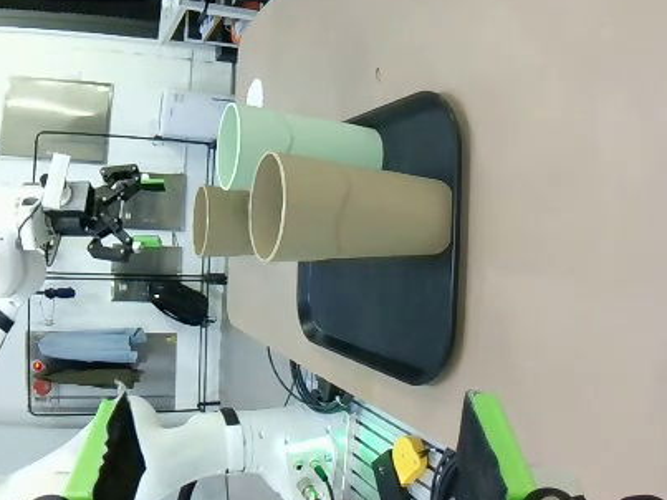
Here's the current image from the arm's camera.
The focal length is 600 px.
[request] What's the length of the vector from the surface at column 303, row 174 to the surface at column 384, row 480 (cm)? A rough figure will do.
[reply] about 57cm
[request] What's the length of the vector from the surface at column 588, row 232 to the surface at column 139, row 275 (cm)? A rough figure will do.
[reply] about 401cm
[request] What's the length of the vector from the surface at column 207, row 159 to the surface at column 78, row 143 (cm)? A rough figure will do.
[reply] about 95cm
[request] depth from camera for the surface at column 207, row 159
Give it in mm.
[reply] about 4292mm
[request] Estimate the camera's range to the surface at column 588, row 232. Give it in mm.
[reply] about 367mm
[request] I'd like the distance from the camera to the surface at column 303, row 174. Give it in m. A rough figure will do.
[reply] about 0.43m
